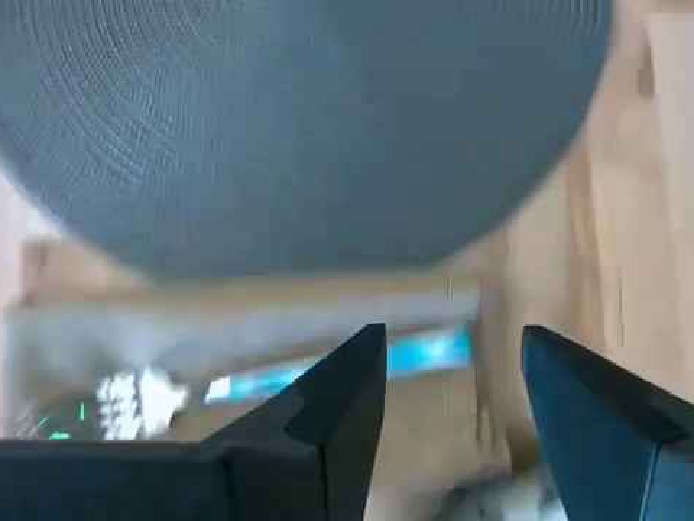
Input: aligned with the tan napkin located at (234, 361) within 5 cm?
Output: no
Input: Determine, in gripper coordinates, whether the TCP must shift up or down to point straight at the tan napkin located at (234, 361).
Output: down
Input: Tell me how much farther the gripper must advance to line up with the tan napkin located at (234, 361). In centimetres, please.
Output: around 10.8 cm
